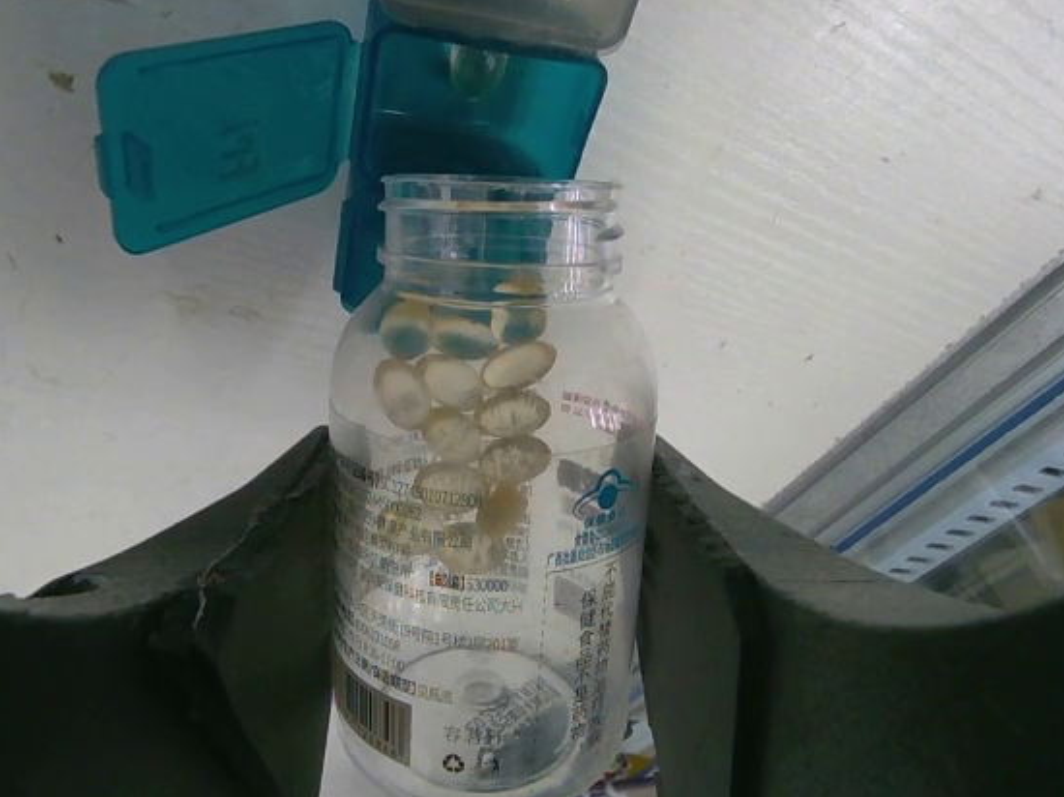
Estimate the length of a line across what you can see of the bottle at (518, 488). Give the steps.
True span ≈ 4.5 cm
Opposite edges: (333, 488), (647, 488)
Span in the image = 647 - 333 = 314 px
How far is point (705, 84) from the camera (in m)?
0.15
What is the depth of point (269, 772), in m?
0.09
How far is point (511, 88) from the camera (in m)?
0.12
